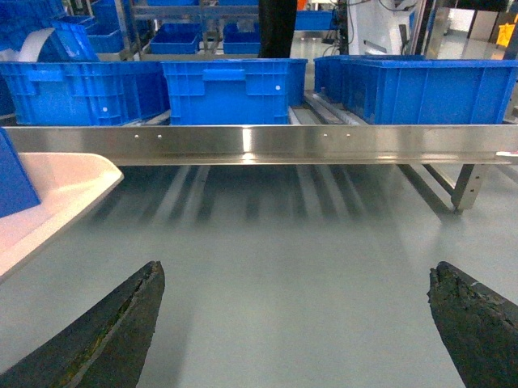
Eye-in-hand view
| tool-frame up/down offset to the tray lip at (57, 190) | 9.1 centimetres down |
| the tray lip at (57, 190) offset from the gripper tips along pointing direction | 21.8 centimetres |
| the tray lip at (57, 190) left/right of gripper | Left |
